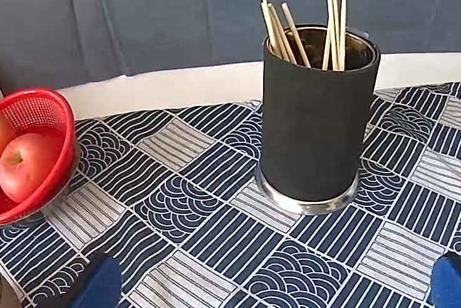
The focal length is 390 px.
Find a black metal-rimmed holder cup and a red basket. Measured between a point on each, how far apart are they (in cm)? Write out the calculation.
Black metal-rimmed holder cup: pixel (314, 115), depth ≈ 33.1 cm
Red basket: pixel (43, 111), depth ≈ 41.3 cm
Gap in the image plane ≈ 31.8 cm
Depth gap = 41.3 - 33.1 = 8.2 cm
Total distance = √(gap in the image plane² + depth gap²) = √(31.8² + 8.2²) = 32.8 cm
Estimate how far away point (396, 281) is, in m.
0.340
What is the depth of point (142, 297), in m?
0.317
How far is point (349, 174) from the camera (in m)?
0.398
